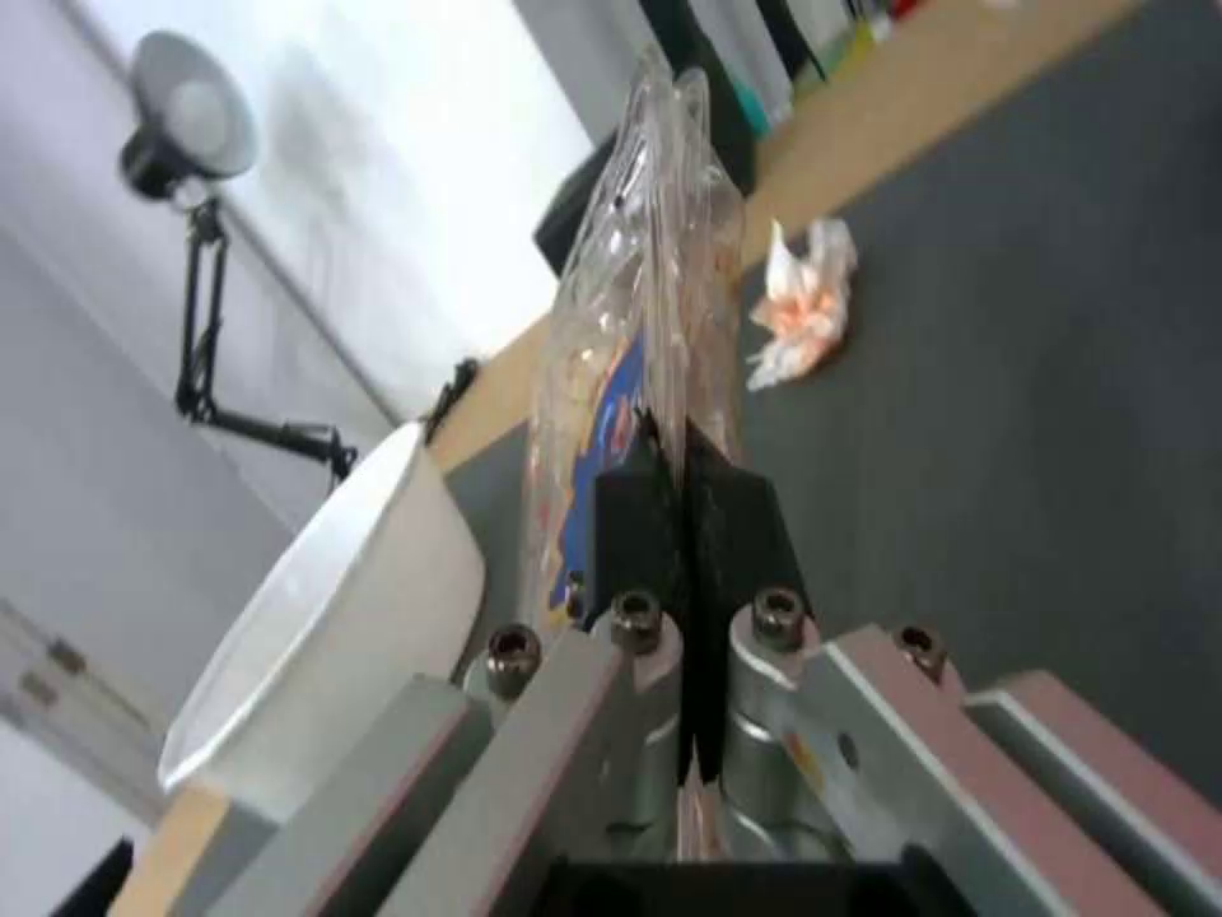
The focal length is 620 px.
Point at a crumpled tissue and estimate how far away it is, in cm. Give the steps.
Pixel: (802, 307)
Edge pixels: (757, 299), (849, 312)
Apparent size = √((849 − 757)² + (312 − 299)²) = 93 px
Real size ≈ 5.1 cm
Distance from the camera = focal length × real size / apparent size = 620 × 5.1 / 93 = 34.0 cm
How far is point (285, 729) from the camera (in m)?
0.33
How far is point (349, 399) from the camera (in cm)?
104.1
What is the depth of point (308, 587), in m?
0.50
